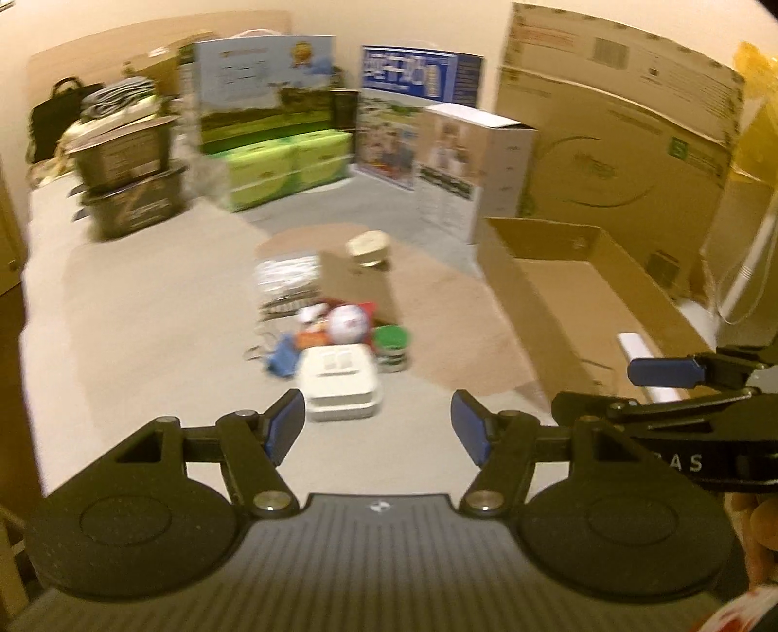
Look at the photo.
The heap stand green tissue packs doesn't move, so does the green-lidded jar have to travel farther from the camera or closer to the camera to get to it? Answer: Farther
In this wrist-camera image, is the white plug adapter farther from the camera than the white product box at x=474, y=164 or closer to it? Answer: Closer
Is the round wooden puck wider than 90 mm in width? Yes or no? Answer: No
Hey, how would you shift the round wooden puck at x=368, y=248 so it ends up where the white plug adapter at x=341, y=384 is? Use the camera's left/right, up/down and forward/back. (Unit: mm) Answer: Left 16 mm, down 130 mm, back 150 mm
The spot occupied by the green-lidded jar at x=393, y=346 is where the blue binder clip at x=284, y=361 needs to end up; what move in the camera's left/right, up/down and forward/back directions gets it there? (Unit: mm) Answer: Right 94 mm, up 13 mm, forward 5 mm
